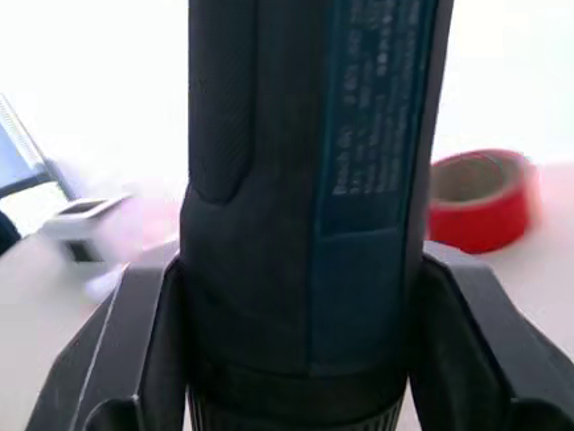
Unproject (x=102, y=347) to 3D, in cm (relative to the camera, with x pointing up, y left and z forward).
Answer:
(-1.6, 2.3, 6.3)

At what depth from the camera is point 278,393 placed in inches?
2.90

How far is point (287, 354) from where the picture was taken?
0.233 feet

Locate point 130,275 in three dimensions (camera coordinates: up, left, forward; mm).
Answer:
(-9, 24, 76)

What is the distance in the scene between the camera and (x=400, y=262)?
0.07 meters

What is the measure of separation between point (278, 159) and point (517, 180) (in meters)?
0.47

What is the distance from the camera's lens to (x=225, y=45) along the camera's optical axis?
0.06 metres

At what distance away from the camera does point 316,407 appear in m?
0.07

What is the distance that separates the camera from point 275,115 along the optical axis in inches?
2.41

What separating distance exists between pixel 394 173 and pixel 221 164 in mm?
22

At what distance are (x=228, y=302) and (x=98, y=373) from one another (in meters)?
0.02

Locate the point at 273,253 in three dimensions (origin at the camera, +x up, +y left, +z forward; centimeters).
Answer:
(-0.5, 0.2, 6.6)

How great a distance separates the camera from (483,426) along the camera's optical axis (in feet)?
0.21

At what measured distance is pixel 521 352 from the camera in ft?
0.21

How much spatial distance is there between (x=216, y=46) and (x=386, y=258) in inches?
1.36

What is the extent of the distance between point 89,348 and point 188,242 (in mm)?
20

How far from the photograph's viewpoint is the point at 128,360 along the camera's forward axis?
60mm

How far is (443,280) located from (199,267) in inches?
1.37
